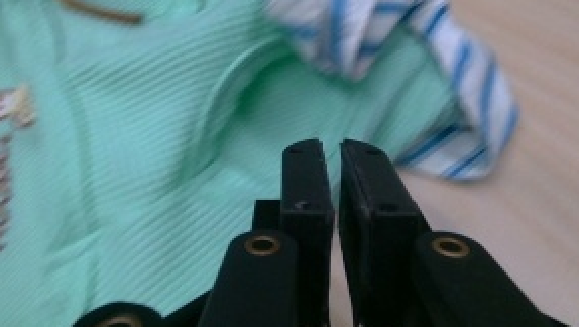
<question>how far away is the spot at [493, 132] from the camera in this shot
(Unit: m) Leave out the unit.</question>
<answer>0.148</answer>
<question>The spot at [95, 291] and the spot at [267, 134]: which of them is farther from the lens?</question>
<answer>spot at [267, 134]</answer>
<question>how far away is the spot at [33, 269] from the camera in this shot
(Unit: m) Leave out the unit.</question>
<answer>0.118</answer>
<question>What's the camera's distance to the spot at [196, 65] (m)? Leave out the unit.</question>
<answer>0.125</answer>
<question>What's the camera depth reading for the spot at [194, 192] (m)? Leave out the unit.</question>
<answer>0.122</answer>
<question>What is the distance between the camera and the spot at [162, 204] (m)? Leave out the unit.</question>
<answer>0.118</answer>
